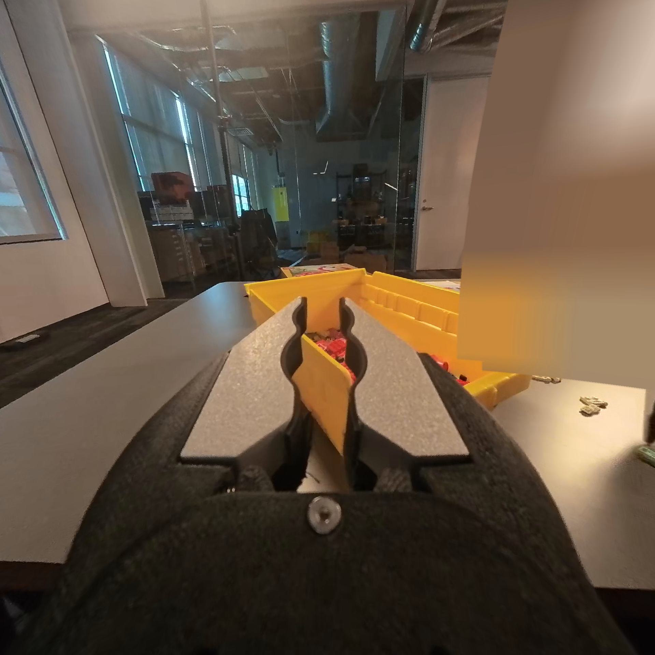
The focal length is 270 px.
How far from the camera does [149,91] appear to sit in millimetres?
3879

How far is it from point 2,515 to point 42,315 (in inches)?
125.65

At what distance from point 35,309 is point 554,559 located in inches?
135.84

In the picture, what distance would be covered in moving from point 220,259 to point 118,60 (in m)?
2.527

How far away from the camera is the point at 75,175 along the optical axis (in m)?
2.608

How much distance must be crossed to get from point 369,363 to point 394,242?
4580 millimetres

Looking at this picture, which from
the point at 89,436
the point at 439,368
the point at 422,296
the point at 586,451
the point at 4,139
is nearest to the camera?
the point at 439,368

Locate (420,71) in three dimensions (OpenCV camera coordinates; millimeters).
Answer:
(1088, -3001, 3217)

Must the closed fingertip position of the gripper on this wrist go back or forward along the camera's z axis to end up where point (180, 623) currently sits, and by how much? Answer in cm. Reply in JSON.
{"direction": "back", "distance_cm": 11.3}

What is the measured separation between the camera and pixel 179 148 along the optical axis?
4.553 metres

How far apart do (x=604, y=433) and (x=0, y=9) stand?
4.245m

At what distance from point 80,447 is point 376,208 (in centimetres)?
484.6

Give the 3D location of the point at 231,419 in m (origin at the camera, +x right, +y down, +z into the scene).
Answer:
(-0.025, 0.024, 0.072)

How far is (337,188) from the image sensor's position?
4.899 meters

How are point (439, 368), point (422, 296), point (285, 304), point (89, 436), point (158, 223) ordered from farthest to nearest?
point (158, 223) → point (285, 304) → point (422, 296) → point (89, 436) → point (439, 368)

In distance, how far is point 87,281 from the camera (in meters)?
2.841

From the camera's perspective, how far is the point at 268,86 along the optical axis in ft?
13.768

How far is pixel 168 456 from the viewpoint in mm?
63

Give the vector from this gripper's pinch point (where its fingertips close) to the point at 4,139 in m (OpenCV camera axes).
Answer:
(-2.624, -1.512, 2.083)

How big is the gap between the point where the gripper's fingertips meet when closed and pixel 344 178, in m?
5.350

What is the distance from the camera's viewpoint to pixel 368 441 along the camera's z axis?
0.231ft

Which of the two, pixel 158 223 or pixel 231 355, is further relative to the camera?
pixel 158 223

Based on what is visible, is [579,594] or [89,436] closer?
[579,594]

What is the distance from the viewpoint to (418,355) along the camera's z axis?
95 millimetres

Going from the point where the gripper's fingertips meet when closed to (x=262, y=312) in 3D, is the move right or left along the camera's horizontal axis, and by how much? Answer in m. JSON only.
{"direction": "left", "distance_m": 0.081}

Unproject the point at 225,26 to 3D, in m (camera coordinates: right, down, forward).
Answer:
(-1.031, -3.048, 2.782)

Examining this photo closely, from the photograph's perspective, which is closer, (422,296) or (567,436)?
(567,436)
